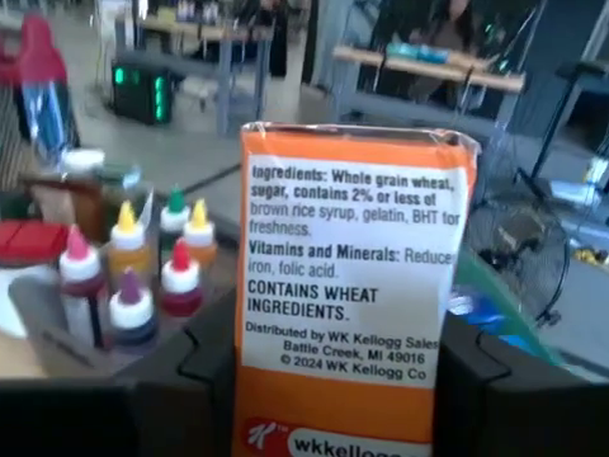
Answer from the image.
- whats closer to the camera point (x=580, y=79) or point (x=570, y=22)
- point (x=580, y=79)
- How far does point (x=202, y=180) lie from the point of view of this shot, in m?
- 2.72 m
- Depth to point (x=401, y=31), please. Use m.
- 3.18 m
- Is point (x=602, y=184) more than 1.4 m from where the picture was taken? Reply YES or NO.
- YES
